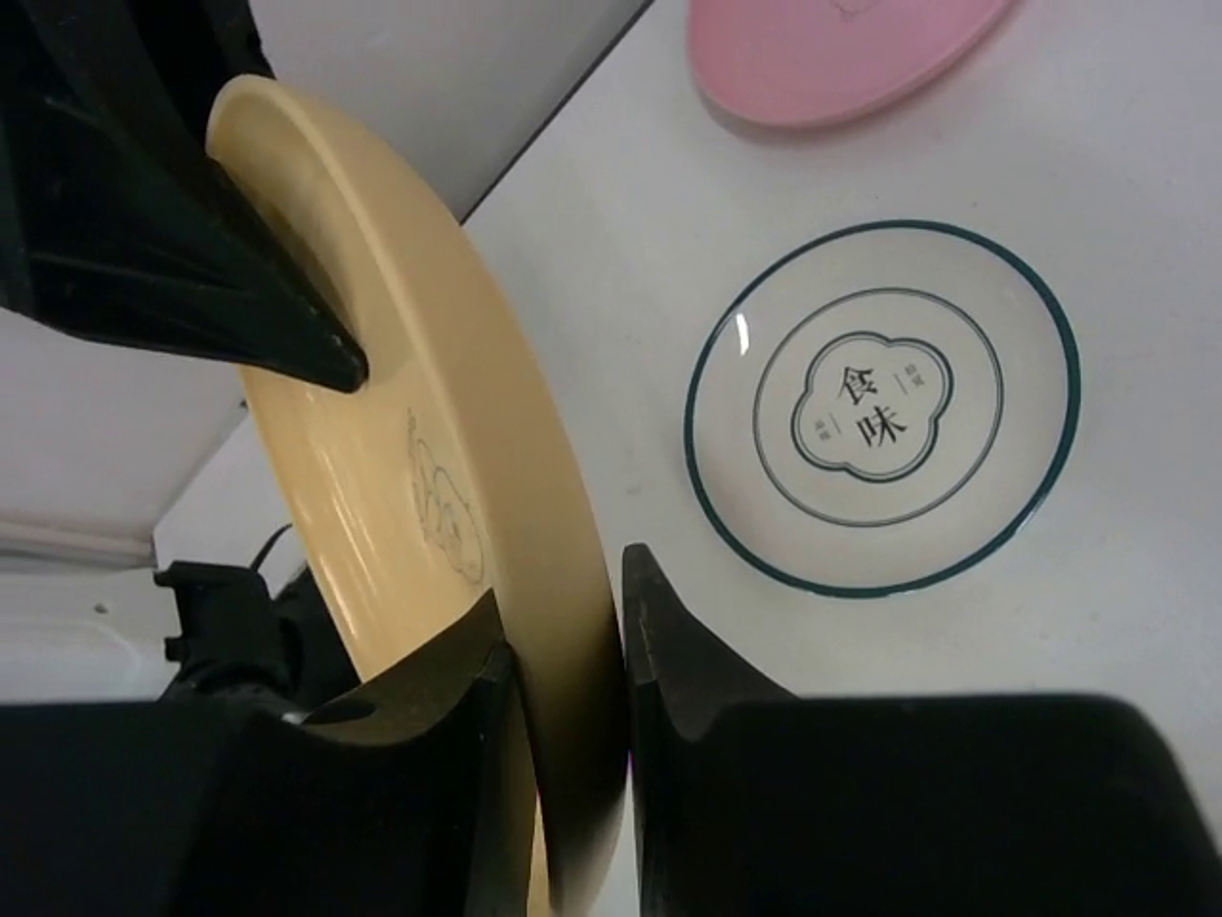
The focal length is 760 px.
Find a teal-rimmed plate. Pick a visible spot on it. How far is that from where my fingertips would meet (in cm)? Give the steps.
Where the fingertips would meet: pixel (588, 561), depth: about 14.9 cm
Teal-rimmed plate: pixel (881, 421), depth: about 35.0 cm
Ahead = object depth - fingertip depth = 35.0 - 14.9 = 20.1 cm
Right of the fingertips: about 12.9 cm
Down from the fingertips: about -3.9 cm
Straight-line distance = sqrt(ahead^2 + right^2 + down^2) = sqrt(20.1^2 + 12.9^2 + (-3.9)^2) = 24.2 cm
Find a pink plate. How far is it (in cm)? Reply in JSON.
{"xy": [778, 62], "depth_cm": 43.8}
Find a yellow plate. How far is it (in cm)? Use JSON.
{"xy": [430, 482], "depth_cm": 20.0}
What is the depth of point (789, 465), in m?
0.372
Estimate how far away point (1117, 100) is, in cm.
32.6
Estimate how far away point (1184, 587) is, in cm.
27.4
